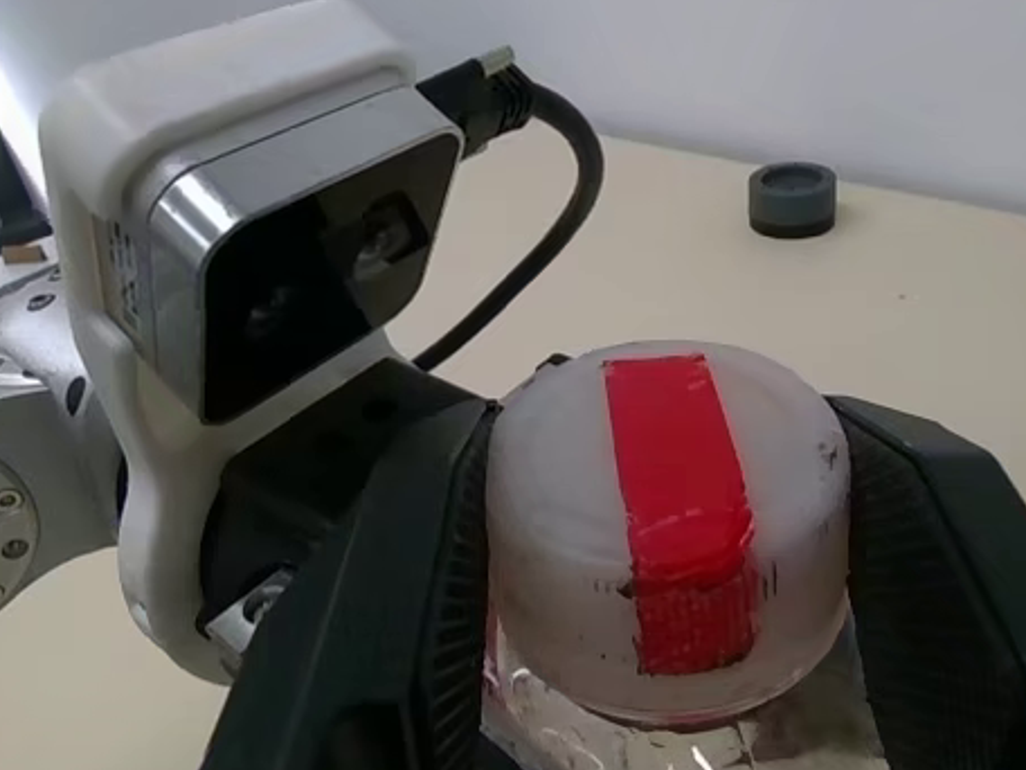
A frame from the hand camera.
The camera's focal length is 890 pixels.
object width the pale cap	3.5 cm
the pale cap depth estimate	8.5 cm
